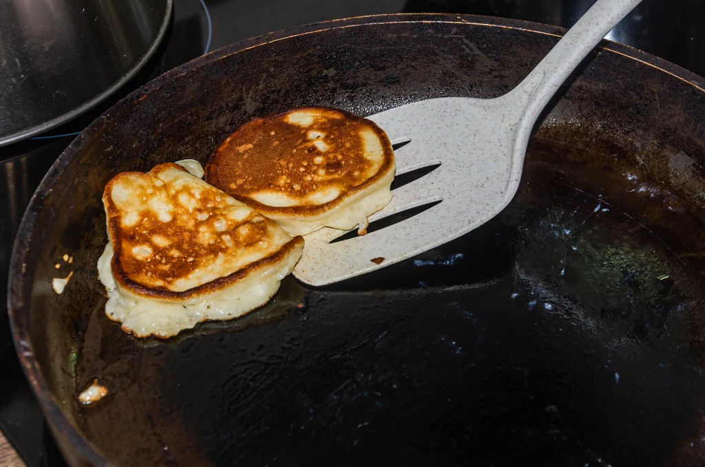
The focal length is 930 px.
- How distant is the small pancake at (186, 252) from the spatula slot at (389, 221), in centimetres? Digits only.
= 8.0
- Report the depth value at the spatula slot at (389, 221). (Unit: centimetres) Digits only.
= 36.3
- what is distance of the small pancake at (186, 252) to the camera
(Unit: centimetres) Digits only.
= 33.7
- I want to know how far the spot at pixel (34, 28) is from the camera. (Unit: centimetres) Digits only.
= 35.7
